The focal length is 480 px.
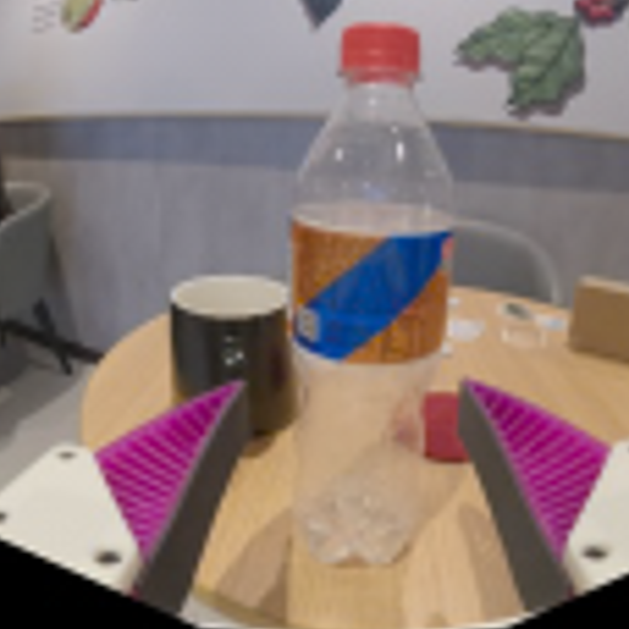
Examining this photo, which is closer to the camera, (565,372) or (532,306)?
(565,372)

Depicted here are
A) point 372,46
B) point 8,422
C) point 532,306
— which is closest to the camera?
point 372,46

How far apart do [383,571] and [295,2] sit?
56.03 inches

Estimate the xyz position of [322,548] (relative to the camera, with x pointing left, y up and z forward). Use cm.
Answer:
(-0.2, -12.0, 22.3)

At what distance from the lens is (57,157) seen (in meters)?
1.670

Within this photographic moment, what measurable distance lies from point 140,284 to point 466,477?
163.9cm

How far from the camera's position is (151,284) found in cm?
172.0

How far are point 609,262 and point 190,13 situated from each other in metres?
1.537

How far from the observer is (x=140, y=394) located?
0.378 meters

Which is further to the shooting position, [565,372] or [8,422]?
[8,422]

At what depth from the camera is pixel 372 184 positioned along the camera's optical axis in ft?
0.506

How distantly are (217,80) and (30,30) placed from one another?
1000 mm

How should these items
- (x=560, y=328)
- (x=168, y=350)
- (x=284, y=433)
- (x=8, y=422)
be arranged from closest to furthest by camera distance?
(x=284, y=433)
(x=168, y=350)
(x=560, y=328)
(x=8, y=422)

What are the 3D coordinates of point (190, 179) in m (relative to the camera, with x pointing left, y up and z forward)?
(0.420, 0.435, 1.531)

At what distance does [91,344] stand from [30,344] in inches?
18.38

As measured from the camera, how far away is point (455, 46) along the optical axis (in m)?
1.129

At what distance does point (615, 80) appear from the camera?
1.034 meters

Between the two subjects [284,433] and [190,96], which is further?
[190,96]

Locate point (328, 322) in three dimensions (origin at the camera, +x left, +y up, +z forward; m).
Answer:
(-0.005, -0.003, 0.169)

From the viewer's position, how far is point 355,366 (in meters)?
0.172

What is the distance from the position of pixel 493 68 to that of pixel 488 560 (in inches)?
49.77

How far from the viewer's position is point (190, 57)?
52.88 inches

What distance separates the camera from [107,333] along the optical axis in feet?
6.158
